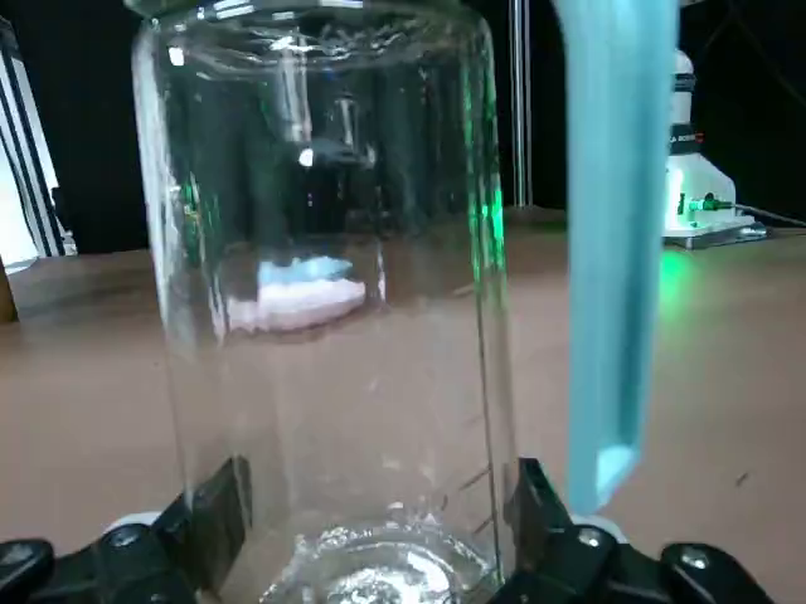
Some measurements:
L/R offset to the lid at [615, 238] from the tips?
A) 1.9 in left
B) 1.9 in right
B
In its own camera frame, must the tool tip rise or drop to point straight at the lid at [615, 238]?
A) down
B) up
B
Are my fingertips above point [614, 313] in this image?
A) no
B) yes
A
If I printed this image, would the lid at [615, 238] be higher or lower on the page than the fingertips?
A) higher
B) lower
A
